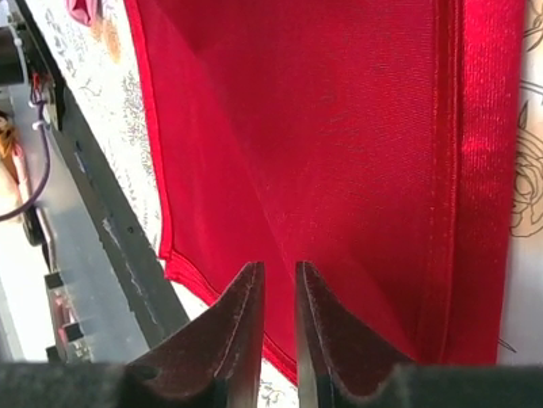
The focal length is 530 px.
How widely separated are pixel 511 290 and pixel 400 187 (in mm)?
39

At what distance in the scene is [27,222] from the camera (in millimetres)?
991

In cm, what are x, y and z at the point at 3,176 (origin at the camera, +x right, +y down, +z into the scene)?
(-49.0, -4.9, 97.8)

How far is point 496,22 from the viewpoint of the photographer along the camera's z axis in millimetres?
111

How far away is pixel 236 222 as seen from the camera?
9.80 inches

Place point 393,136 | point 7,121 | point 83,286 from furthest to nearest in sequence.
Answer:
point 7,121 → point 83,286 → point 393,136

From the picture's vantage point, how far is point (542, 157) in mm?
113

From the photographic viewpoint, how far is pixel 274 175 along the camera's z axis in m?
0.204

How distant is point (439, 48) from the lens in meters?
0.124

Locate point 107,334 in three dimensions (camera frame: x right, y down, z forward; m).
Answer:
(-0.199, 0.158, 0.649)

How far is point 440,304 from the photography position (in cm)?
14.3

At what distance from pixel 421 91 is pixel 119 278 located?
0.419m

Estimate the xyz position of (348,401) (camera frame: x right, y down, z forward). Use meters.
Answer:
(0.007, 0.017, 0.044)

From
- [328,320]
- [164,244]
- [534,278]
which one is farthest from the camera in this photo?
[164,244]

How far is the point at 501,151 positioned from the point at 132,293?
0.403 metres

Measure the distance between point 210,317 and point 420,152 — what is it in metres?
0.071

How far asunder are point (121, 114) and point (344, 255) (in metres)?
0.243

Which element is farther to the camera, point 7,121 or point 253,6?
point 7,121

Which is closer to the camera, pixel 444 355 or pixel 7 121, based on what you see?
pixel 444 355

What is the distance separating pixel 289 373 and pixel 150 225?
176 mm

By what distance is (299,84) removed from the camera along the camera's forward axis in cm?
17.7

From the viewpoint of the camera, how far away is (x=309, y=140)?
180 mm

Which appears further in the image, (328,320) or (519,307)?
(519,307)
